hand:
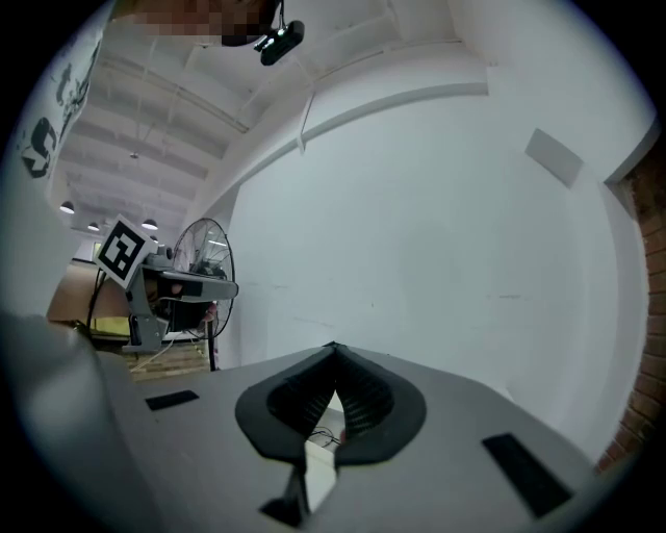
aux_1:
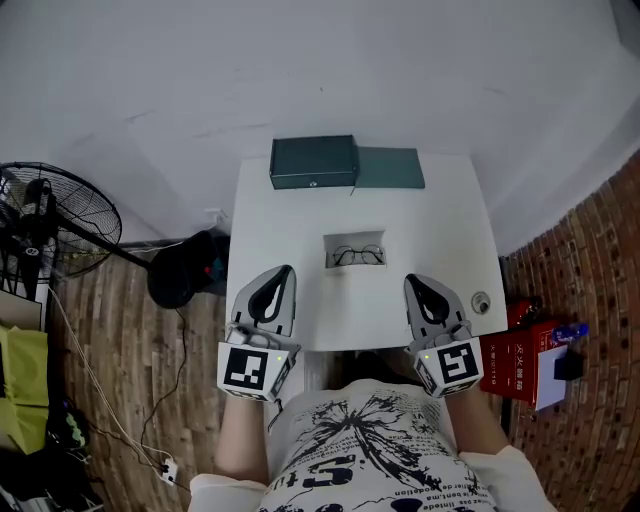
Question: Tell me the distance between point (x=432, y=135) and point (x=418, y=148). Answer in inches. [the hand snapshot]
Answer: That's roughly 4.2 in.

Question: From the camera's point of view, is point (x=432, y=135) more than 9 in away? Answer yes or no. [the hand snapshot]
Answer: Yes

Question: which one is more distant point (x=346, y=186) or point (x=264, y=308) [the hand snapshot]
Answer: That's point (x=264, y=308).

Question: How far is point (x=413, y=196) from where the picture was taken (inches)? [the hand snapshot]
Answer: 22.3 in from the camera.

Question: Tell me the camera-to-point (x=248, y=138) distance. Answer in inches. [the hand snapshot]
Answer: Somewhere near 68.1 in.

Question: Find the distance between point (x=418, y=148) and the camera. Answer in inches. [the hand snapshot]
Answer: Estimated at 22.5 in.

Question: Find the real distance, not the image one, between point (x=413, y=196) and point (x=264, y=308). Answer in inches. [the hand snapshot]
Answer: That's roughly 40.0 in.

